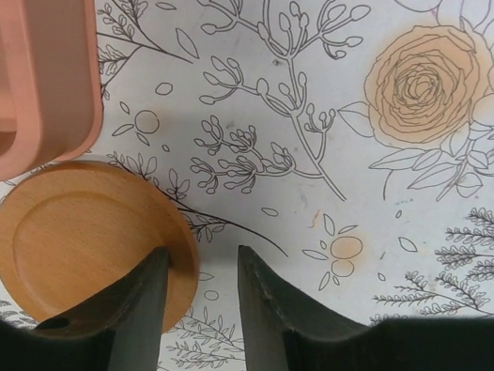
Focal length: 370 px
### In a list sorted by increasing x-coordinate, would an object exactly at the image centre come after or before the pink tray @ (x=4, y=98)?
after

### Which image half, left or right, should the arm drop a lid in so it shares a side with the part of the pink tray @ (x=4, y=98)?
left

